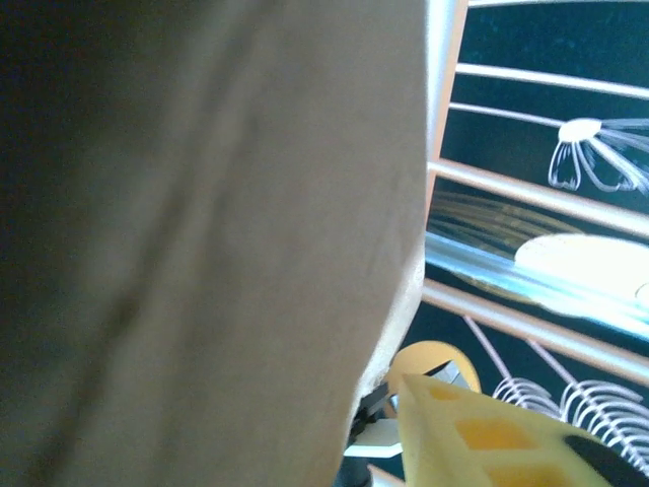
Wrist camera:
Give the depth of pixel [605, 46] relative to the camera. -> Approx. 324 millimeters
What's the camera's distance to pixel [484, 317]? -> Approx. 751 millimeters
Which has the larger distance to the camera, pixel [533, 384] or pixel [532, 414]? -> Pixel [533, 384]
farther from camera: pixel [473, 318] or pixel [584, 261]? -> Pixel [473, 318]
